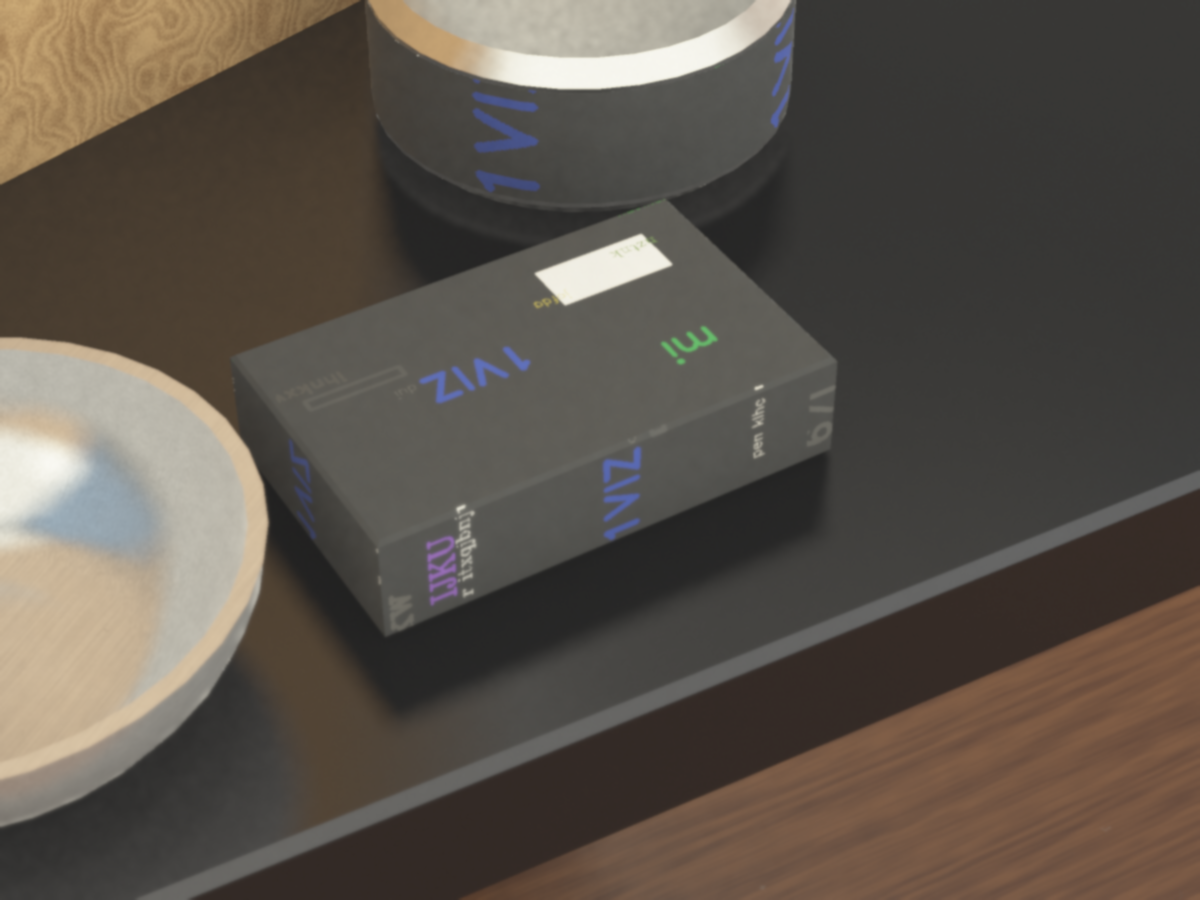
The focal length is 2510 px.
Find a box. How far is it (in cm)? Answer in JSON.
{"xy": [530, 410], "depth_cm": 40.9}
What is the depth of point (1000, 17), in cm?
53.7
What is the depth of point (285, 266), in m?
0.47
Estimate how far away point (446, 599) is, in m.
0.40
